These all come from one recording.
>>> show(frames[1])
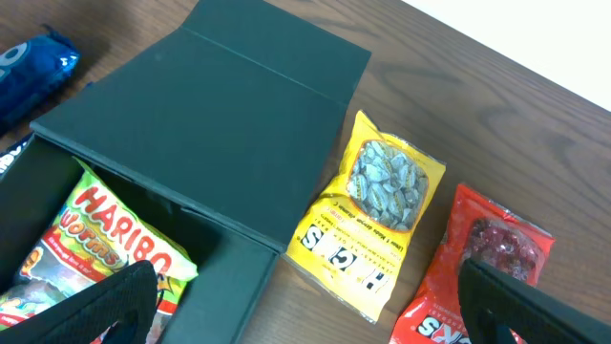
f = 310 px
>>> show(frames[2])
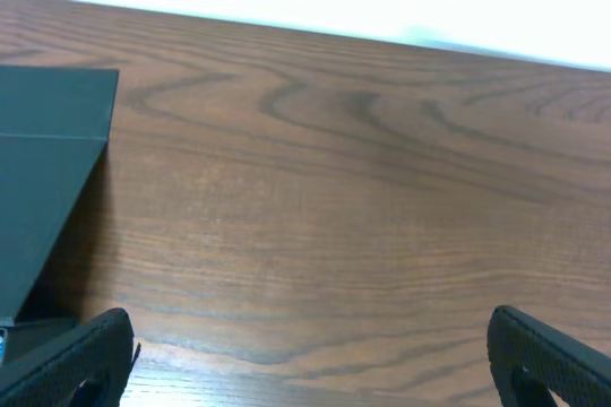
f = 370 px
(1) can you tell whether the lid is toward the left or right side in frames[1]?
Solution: left
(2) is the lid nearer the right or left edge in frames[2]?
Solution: left
